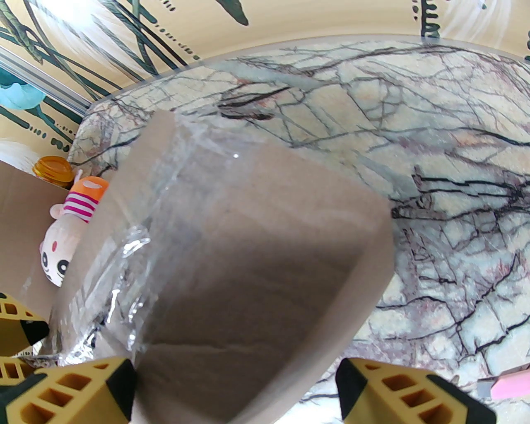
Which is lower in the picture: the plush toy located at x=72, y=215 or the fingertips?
The fingertips are lower in the picture.

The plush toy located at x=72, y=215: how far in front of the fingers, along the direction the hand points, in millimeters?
238 millimeters ahead.

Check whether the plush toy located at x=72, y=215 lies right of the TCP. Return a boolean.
false

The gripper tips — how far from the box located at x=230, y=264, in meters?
0.034 meters.

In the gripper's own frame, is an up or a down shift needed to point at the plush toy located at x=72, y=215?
Move down.

